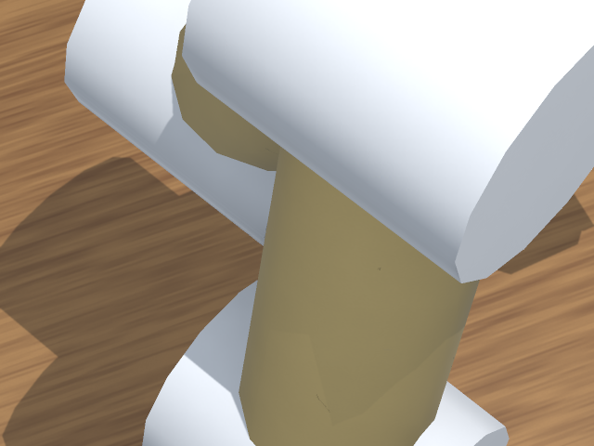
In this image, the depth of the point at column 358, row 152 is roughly 0.516 m.
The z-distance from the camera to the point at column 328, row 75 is 0.512 m.
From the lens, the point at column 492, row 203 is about 0.510 m away.
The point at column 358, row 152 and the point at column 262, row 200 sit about 0.161 m from each other.
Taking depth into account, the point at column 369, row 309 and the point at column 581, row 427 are 0.354 m apart.
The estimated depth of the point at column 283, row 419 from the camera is 0.649 m.
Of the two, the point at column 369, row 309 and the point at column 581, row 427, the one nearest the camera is the point at column 369, row 309.
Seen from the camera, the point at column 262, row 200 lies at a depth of 0.675 m.
